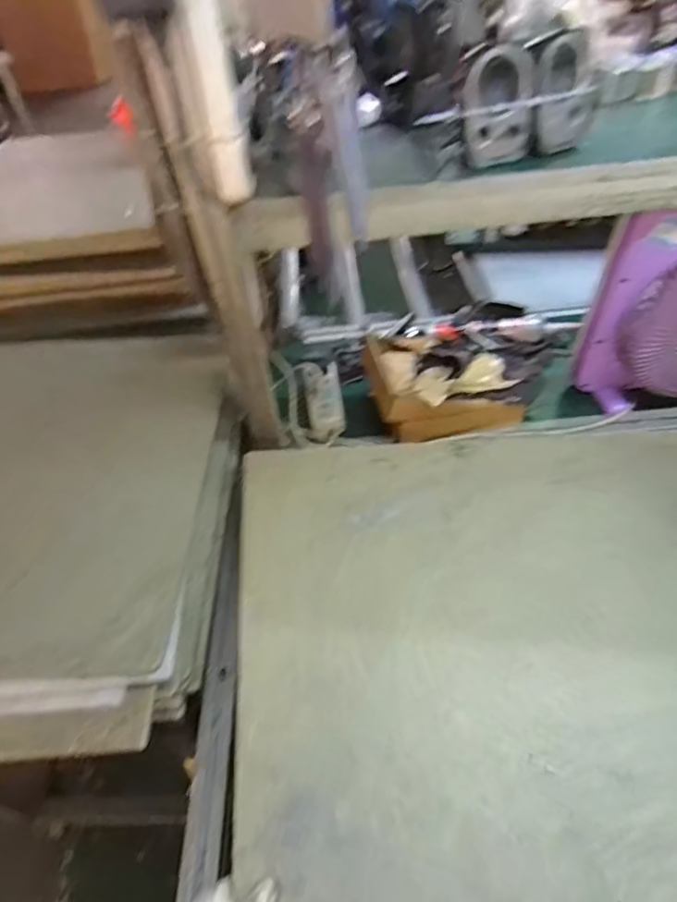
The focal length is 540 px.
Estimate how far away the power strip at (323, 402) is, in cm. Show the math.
Edges: (317, 364), (328, 443)
Actual size ≈ 13.9 cm
Size in the image = √((328 - 317)² + (443 - 364)²) = 80 px
Distance = focal length × actual size / size in the image = 540 × 13.9 / 80 = 93.8 cm
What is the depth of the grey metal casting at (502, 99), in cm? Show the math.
Edges: (498, 44), (497, 166)
Actual size ≈ 13.7 cm
Size in the image = √((498 - 497)² + (166 - 44)²) = 122 px
Distance = focal length × actual size / size in the image = 540 × 13.7 / 122 = 60.6 cm
